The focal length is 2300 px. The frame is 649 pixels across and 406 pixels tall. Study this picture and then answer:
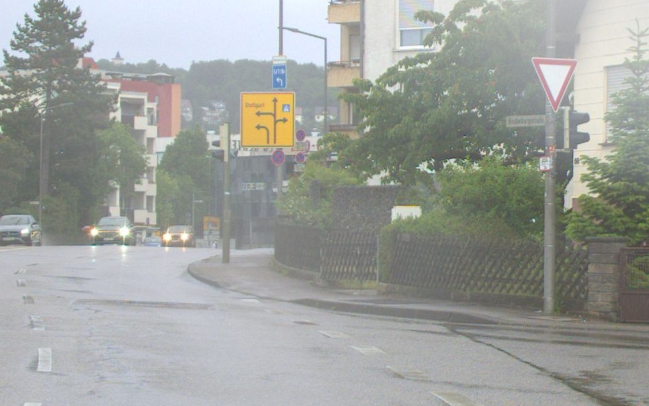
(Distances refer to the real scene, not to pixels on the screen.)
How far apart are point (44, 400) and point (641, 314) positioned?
610 inches

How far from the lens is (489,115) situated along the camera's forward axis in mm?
42481

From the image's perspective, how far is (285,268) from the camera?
45.1 metres

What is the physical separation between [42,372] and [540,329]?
10.0m

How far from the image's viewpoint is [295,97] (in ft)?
205

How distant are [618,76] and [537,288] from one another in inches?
267

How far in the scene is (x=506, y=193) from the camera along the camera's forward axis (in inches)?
1429

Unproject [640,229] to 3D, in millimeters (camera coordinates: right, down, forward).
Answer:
(4391, 365, 31879)

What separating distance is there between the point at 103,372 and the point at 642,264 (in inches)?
508

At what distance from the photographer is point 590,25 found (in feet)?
127

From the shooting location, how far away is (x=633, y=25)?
37.9m

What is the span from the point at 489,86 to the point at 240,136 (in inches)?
836

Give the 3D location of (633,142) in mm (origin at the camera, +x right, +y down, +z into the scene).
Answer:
(5096, -999, 37829)

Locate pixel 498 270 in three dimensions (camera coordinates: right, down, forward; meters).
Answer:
(2.52, 0.97, 33.24)

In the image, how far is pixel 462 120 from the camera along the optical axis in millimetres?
41792

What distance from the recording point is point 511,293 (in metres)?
33.0

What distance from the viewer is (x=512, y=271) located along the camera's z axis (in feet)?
109
